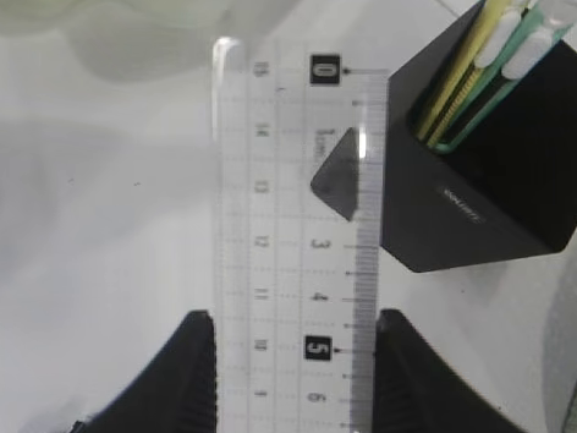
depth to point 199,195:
0.283 metres
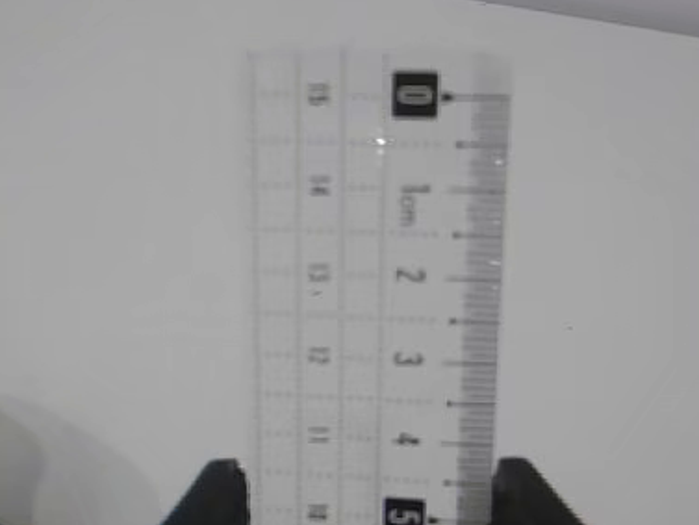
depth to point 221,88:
0.616 metres
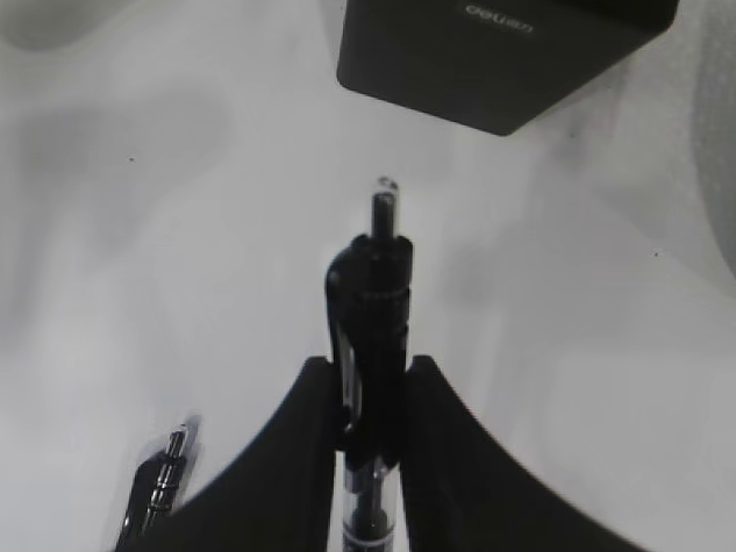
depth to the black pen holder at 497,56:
0.160 metres
